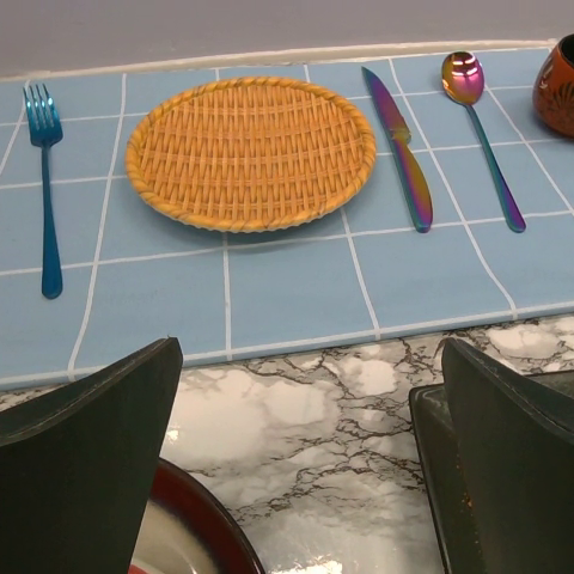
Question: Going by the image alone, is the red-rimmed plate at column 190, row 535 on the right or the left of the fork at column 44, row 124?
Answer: right

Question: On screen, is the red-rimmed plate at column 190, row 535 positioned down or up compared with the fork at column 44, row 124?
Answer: down

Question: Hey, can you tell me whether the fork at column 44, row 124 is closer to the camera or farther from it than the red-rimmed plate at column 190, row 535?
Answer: farther

